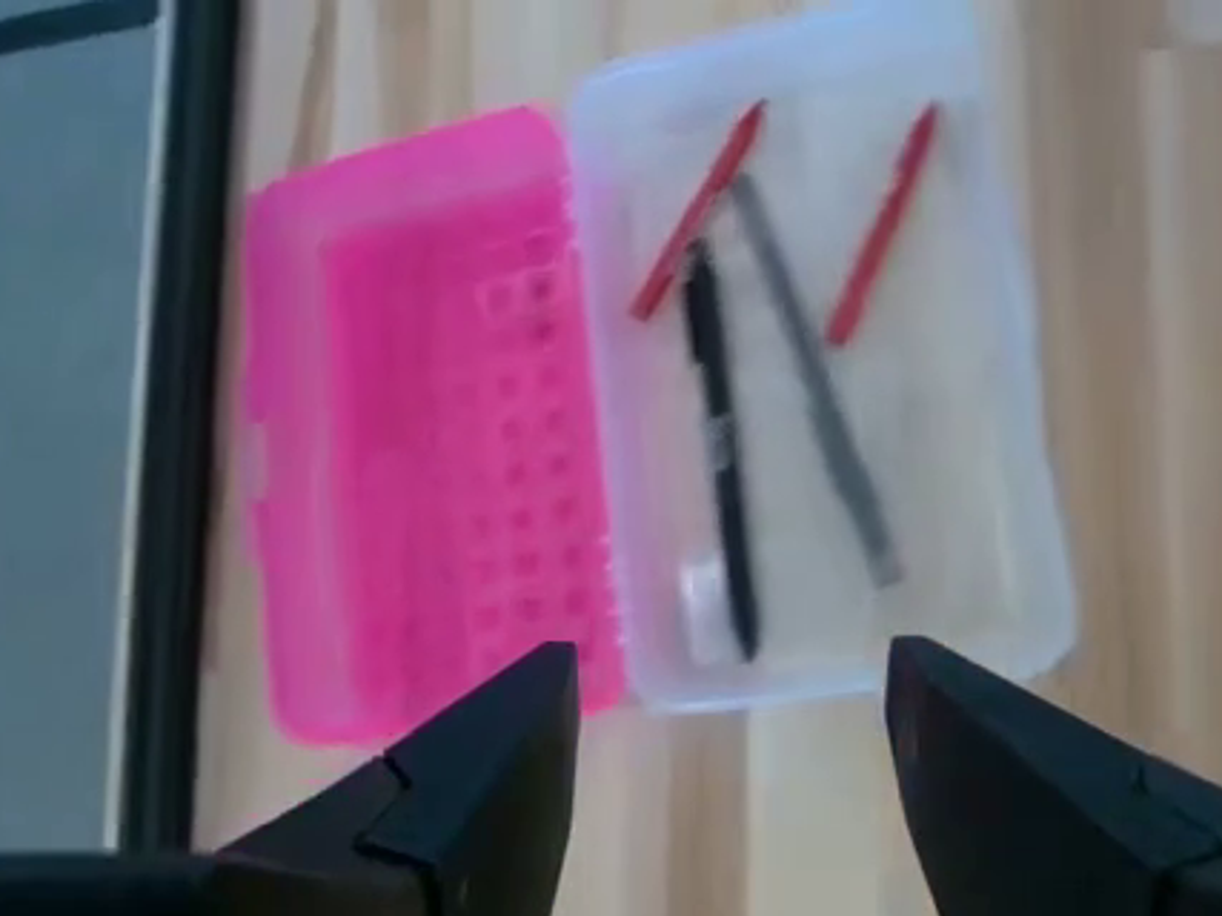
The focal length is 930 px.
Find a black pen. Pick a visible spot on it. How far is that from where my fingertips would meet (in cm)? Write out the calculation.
Where the fingertips would meet: pixel (739, 686), depth ≈ 11.0 cm
Black pen: pixel (699, 273), depth ≈ 32.6 cm
Ahead = object depth - fingertip depth = 32.6 - 11.0 = 21.6 cm
Right of the fingertips ≈ 0.6 cm
Down from the fingertips ≈ -10.7 cm
Straight-line distance = √(ahead² + right² + down²) = √(21.6² + 0.6² + (-10.7)²) = 24.1 cm
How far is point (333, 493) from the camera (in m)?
0.360
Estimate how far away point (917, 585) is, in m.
0.299
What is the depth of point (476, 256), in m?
0.357
